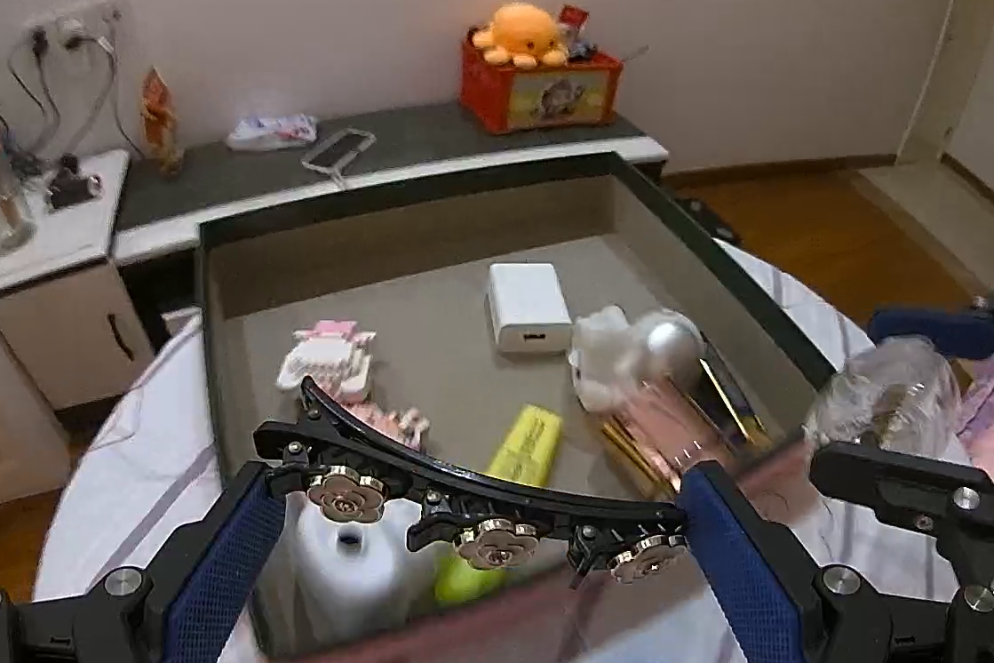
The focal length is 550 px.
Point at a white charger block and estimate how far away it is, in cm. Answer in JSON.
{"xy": [529, 307], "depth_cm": 29.7}
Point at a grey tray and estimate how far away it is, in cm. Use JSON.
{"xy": [401, 216], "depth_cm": 32.9}
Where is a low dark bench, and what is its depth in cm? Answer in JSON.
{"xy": [401, 140], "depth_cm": 110.9}
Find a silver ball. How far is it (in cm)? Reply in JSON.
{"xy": [672, 347], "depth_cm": 25.9}
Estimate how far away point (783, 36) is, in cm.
153.1
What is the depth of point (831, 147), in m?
2.10
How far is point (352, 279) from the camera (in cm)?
33.1
